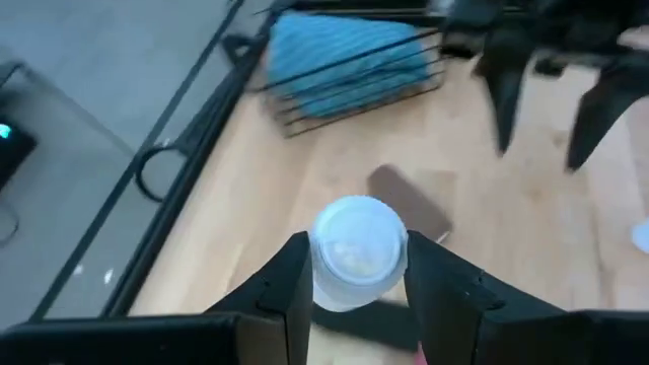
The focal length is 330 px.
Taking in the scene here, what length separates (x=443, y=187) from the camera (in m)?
0.391

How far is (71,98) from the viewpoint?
6.775ft

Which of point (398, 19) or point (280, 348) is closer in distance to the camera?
point (280, 348)

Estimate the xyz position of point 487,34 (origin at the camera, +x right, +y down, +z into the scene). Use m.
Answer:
(0.119, -0.112, 0.241)

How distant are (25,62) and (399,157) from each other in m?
3.153

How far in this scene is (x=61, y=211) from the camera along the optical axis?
5.247 ft

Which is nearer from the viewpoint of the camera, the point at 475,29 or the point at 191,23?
the point at 475,29

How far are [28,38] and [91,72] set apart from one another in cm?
96.1

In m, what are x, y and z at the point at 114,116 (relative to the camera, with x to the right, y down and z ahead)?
(-1.243, -0.410, 1.899)

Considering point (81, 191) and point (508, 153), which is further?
point (81, 191)

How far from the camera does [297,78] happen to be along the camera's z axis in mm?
428

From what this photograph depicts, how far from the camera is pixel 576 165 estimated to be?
0.229 metres

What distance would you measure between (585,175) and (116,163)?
1928 millimetres

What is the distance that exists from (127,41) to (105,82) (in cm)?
41.4

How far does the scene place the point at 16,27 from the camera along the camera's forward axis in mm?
2681

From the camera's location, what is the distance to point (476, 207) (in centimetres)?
37.0

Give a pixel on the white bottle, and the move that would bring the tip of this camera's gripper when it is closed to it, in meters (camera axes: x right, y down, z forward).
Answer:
(357, 251), offset (-0.001, 0.000, -0.012)

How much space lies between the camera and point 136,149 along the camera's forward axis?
5.647 feet
